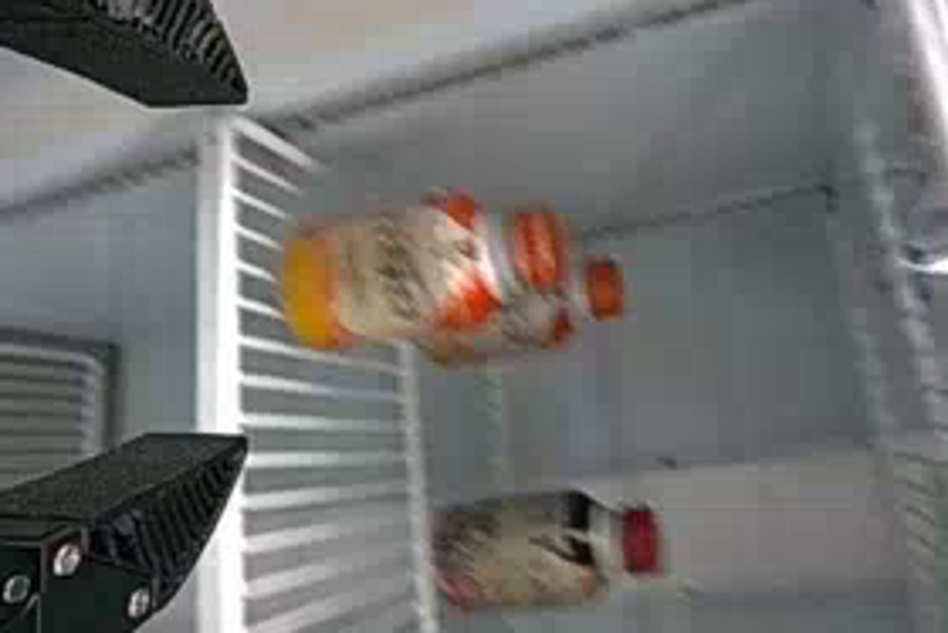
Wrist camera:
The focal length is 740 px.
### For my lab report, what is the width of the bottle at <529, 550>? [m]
0.058 m

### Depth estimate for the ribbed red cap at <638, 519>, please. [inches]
16.0 in

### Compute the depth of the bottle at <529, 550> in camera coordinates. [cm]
40.4 cm

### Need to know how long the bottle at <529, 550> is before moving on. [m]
0.124 m

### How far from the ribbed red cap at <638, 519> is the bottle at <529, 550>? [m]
0.062 m

